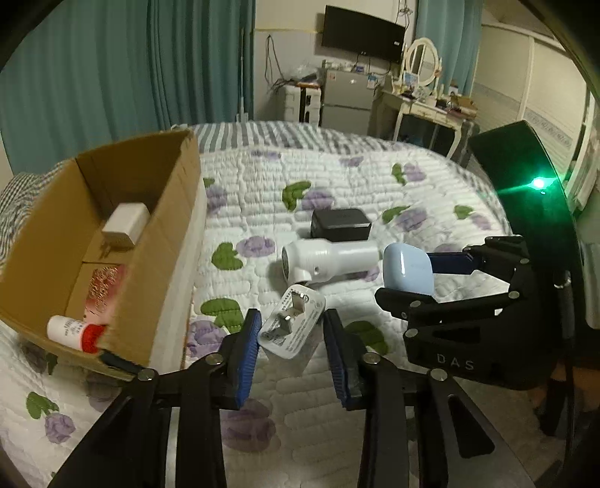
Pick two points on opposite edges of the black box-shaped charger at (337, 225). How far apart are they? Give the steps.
Actual span ≈ 7.2 cm
Opposite edges: (311, 225), (371, 225)
Span in the image = 371 - 311 = 60 px
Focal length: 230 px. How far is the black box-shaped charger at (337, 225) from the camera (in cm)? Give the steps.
Depth = focal length * actual span / span in the image = 230 * 7.2 / 60 = 27.6 cm
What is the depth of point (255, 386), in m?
0.162
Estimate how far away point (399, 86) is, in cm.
137.6
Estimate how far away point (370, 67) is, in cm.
142.4
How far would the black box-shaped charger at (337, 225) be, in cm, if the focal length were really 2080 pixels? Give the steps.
Depth = focal length * actual span / span in the image = 2080 * 7.2 / 60 = 249.6 cm
